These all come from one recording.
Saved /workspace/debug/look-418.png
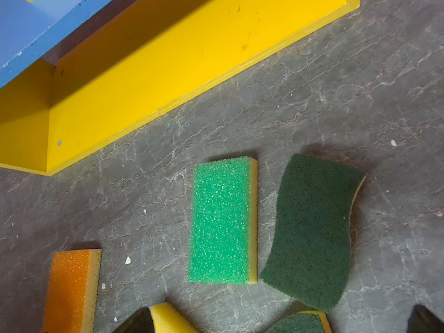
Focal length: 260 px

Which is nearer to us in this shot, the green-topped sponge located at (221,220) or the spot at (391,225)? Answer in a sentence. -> Between the green-topped sponge located at (221,220) and the spot at (391,225), the one more in the foreground is the spot at (391,225).
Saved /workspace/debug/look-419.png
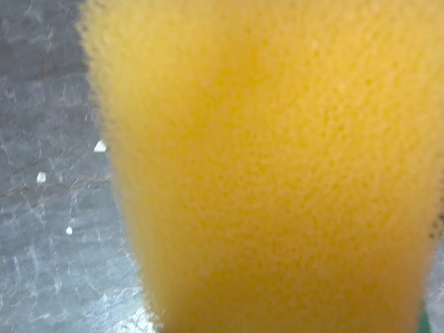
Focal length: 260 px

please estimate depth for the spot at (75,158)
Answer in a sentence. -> The spot at (75,158) appears at a camera distance of 9.1 inches.
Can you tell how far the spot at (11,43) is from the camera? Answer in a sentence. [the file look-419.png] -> The distance between the camera and the spot at (11,43) comes out to 9.7 inches.
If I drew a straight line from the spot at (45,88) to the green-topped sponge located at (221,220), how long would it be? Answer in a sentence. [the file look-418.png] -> From the spot at (45,88) to the green-topped sponge located at (221,220) it is 17.0 inches.
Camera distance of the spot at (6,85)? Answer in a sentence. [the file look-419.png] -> Seen from the camera, the spot at (6,85) lies at a depth of 9.6 inches.
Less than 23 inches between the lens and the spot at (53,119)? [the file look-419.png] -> yes
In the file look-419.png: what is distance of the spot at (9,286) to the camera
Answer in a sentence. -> From where the picture was taken, the spot at (9,286) is about 9.0 inches away.
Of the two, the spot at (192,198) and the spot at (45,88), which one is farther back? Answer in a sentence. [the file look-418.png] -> Of the spot at (192,198) and the spot at (45,88), the camera is farther from the spot at (45,88).
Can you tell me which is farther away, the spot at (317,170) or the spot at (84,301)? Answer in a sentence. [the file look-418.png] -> Of the spot at (317,170) and the spot at (84,301), the one with the larger depth is the spot at (84,301).
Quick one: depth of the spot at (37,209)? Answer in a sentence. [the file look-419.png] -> Along the camera's viewing axis, the spot at (37,209) is 9.1 inches out.
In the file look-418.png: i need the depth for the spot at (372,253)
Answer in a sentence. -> Looking through the camera, the spot at (372,253) is about 7.6 inches away.
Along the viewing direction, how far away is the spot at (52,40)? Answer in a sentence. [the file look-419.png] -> The estimated depth of the spot at (52,40) from the camera is 9.5 inches.
